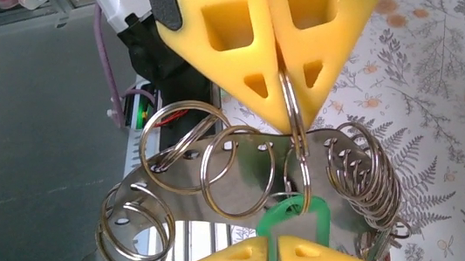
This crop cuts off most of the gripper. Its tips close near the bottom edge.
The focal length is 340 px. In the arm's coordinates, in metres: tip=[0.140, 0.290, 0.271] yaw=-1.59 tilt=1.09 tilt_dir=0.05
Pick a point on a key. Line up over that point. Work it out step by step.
Key: at (283, 218)
Spot straight below the gripper: below the image
Error right in the image: about 0.003 m
Error up in the image: about 0.011 m
Image right, in the arm's axes = (cos(yaw), sin(yaw)) = (cos(-1.59), sin(-1.59)) = (-0.019, -1.000)
Image up, in the arm's axes = (-sin(yaw), cos(yaw)) = (1.000, -0.019)
Move = error right * image right + error up * image up = 0.003 * (-0.019, -1.000) + 0.011 * (1.000, -0.019) = (0.011, -0.003) m
Target = tip + move = (0.140, 0.290) + (0.011, -0.003) = (0.151, 0.287) m
Length of the move = sqrt(0.011^2 + (-0.003)^2) = 0.011 m
Already lined up (within 0.02 m)? 0.011 < 0.02, so yes
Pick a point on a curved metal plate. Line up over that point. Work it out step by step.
Curved metal plate: at (249, 166)
Spot straight below the gripper: below the image
Error right in the image: about -0.005 m
Error up in the image: about 0.023 m
Image right, in the arm's axes = (cos(yaw), sin(yaw)) = (cos(-1.59), sin(-1.59)) = (-0.019, -1.000)
Image up, in the arm's axes = (-sin(yaw), cos(yaw)) = (1.000, -0.019)
Move = error right * image right + error up * image up = -0.005 * (-0.019, -1.000) + 0.023 * (1.000, -0.019) = (0.023, 0.005) m
Target = tip + move = (0.140, 0.290) + (0.023, 0.005) = (0.163, 0.295) m
Length of the move = sqrt(0.023^2 + 0.005^2) = 0.024 m
Already lined up (within 0.02 m)? 0.024 >= 0.02, so no
